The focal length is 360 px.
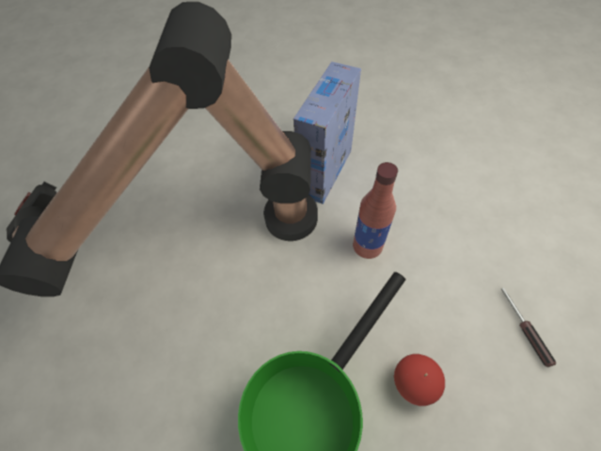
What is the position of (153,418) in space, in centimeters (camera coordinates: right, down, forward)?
(-23.9, 31.4, 57.3)

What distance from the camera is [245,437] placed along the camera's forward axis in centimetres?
49.8

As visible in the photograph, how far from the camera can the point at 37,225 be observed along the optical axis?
0.487 meters

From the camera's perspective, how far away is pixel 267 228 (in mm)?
743

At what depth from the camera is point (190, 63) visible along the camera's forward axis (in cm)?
40.5

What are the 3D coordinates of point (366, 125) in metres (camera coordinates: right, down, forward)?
(0.162, -0.247, 0.901)

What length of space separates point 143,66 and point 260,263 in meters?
0.762

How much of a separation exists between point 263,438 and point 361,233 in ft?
1.210

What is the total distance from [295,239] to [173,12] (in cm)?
43.4

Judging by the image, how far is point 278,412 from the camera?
56.9cm

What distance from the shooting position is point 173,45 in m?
0.390

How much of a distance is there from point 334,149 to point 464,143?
0.357m

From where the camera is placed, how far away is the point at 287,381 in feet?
1.945

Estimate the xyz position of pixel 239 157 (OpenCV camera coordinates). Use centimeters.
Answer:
(-14.7, -16.3, 86.2)

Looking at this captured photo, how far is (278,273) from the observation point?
700 mm

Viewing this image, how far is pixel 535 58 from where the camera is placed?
1.007 metres
